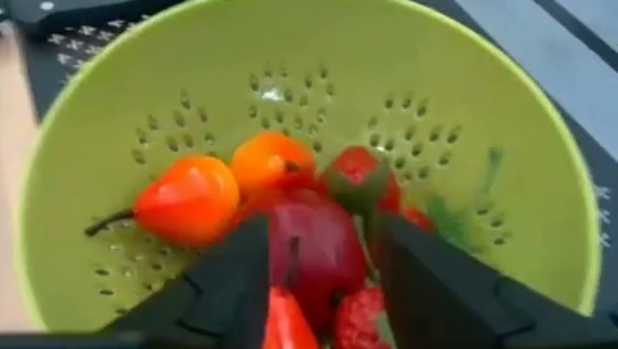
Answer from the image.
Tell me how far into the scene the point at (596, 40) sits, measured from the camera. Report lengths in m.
1.695 m

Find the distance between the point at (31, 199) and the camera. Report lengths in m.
0.125 m

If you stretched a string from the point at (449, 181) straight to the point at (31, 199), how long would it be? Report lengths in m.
0.133 m

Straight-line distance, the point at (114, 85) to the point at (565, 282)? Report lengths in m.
0.141 m

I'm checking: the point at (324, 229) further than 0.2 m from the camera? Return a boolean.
false

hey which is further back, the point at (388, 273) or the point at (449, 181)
the point at (449, 181)

